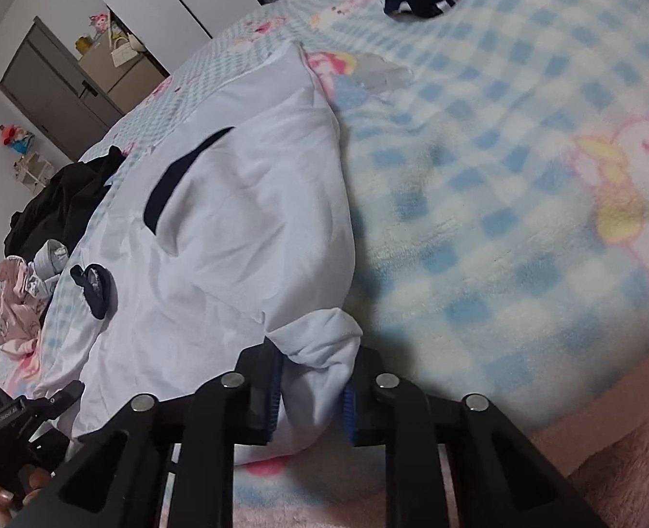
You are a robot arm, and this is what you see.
Q1. Roughly how far is the spot at <252, 292> from the spot at <101, 60> in the actual scene? Answer in inches.
A1. About 92.1in.

Q2. I'd like the distance from the camera to the spot at <252, 292>. Answer in inches.
A2. 4.9in, roughly.

Q3. Does the camera see the spot at <229, 248> at a greater distance than the spot at <466, 294>? Reply YES or NO.
A3. YES

Q4. depth from camera for the spot at <475, 128>
Answer in inches.
A4. 5.1in or so.

Q5. Which is the more faraway one, the spot at <397, 72> or the spot at <256, 286>?
A5. The spot at <397, 72> lies farther out.

Q6. So is the spot at <101, 60> further from the camera than 30in, would you say? Reply YES or NO.
A6. YES

Q7. Could you work out the distance between the spot at <256, 286> and the spot at <229, 248>? Answer in inches.
A7. I'd say 1.0in.

